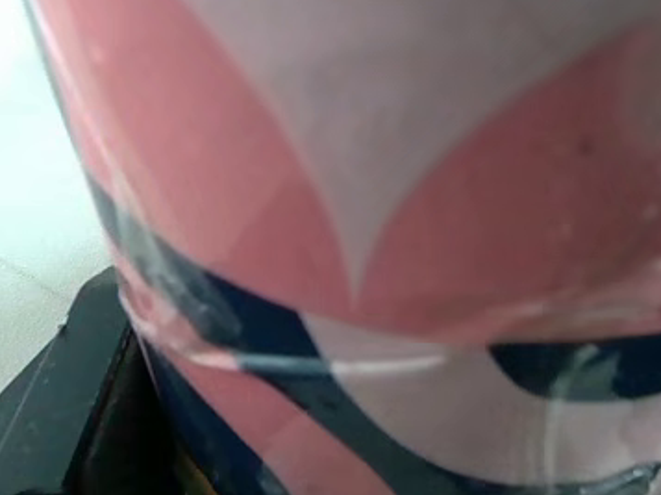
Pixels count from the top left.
Query: How far off is the spot at pixel (43, 431) from whoever took this picture? Tell me briefly.
Result: It's 6.4cm away.
Query: Distance between the spot at pixel (43, 431) and the spot at pixel (260, 444) please
Tell me briefly.
Result: 1.9cm or so.
Query: please estimate depth for the spot at pixel (293, 43)
Tell me briefly.
Result: It's about 4.7cm away.
Query: Work out how far the spot at pixel (260, 444) is from the camera's viewpoint. Tell me briefly.
Result: Somewhere near 6.0cm.
